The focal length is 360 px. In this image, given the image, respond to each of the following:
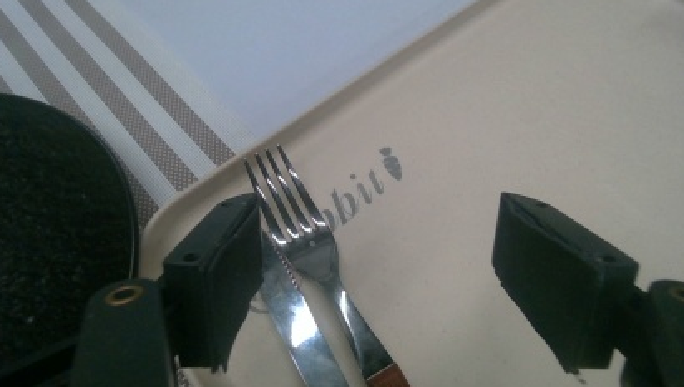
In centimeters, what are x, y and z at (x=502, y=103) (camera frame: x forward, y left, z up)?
(20.6, -9.2, 5.1)

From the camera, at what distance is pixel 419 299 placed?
0.154 metres

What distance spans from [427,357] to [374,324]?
2.4 cm

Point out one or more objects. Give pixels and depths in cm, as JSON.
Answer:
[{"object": "fork", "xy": [299, 221], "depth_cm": 16.9}, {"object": "knife", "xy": [304, 334], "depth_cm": 14.4}]

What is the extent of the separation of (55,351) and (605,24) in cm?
32.1

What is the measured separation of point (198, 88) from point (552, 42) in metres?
0.223

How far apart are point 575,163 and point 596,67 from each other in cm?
7.9

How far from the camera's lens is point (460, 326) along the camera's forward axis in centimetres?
15.0

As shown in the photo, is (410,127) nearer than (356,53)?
Yes

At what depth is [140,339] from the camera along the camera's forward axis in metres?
0.055

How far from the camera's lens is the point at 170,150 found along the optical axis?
0.622 feet

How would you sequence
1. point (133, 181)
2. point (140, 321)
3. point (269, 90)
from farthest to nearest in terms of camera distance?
point (269, 90) → point (133, 181) → point (140, 321)

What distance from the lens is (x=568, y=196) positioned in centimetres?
17.9

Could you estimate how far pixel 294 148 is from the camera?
0.187 meters

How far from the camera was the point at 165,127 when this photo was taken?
0.197 meters

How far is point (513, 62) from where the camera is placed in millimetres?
222

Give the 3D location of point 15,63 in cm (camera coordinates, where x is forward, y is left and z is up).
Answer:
(21.6, 19.6, 7.8)

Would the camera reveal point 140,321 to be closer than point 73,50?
Yes
